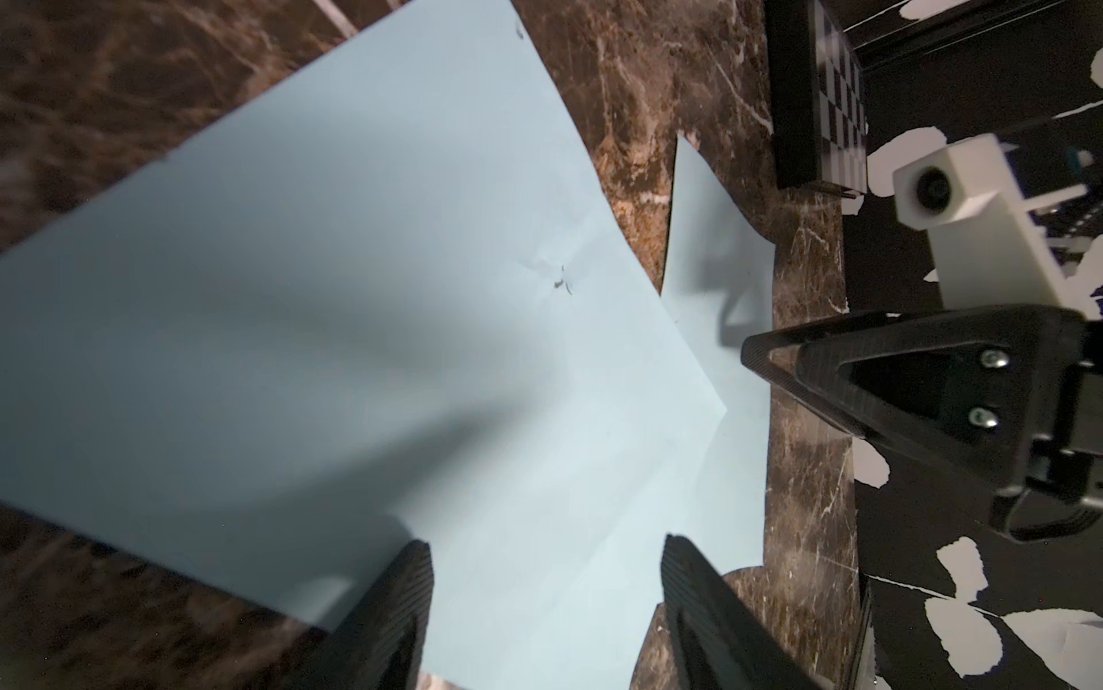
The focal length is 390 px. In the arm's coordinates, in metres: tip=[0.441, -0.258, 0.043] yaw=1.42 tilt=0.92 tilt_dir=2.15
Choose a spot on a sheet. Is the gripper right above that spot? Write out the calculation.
Sheet: at (342, 341)
Going straight down, the gripper lands at: (485, 526)
Error right in the image ≈ -0.041 m
Error up in the image ≈ 0.048 m
Image right, in the arm's axes = (cos(yaw), sin(yaw)) = (cos(1.42), sin(1.42)) = (0.150, 0.989)
Image up, in the arm's axes = (-sin(yaw), cos(yaw)) = (-0.989, 0.150)
Move = error right · image right + error up · image up = -0.041 · (0.150, 0.989) + 0.048 · (-0.989, 0.150) = (-0.054, -0.033) m
New position = tip + move = (0.441, -0.258) + (-0.054, -0.033) = (0.387, -0.291) m
Length of the move = √((-0.054)² + (-0.033)²) = 0.063 m
Lined up (within 0.02 m)? 0.063 ≥ 0.02, so no
